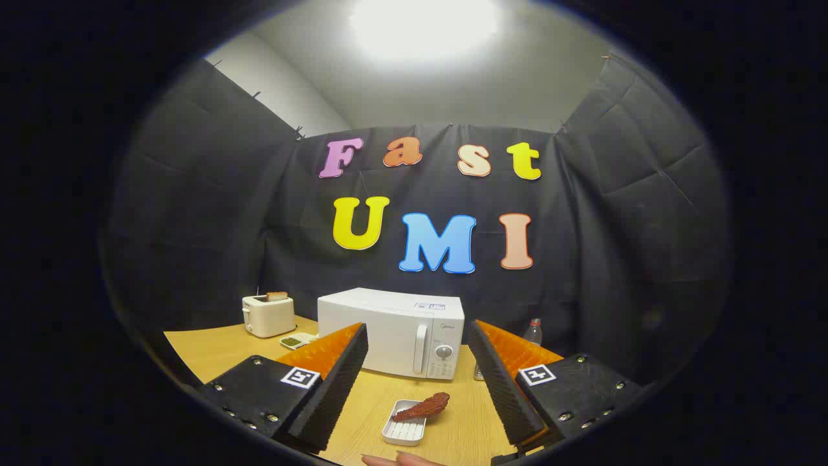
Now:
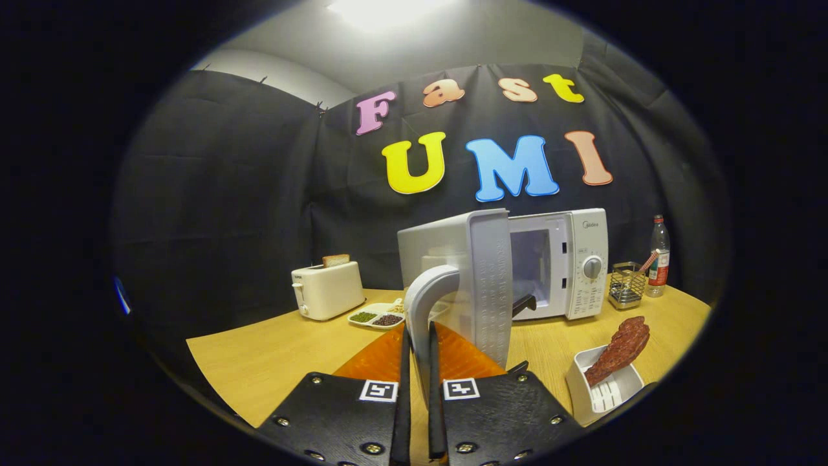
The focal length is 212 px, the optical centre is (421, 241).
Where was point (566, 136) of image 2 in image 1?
[501, 218]
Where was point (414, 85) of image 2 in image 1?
[383, 136]
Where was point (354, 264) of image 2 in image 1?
[290, 301]
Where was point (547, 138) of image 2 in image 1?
[480, 220]
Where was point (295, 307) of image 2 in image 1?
[241, 321]
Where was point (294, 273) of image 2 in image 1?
[244, 300]
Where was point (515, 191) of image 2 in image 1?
[433, 267]
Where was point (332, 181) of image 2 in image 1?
[289, 216]
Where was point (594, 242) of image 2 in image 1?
[448, 337]
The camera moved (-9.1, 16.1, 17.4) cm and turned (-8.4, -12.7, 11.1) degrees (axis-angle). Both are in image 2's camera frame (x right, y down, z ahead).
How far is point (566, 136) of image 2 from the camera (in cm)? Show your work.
Same point in image 1: (501, 218)
Lens distortion: too large to triangulate
Estimated depth ≈ 62.8 cm
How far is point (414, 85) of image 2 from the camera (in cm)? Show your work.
Same point in image 1: (383, 136)
Lens distortion: too large to triangulate
Estimated depth ≈ 88.1 cm
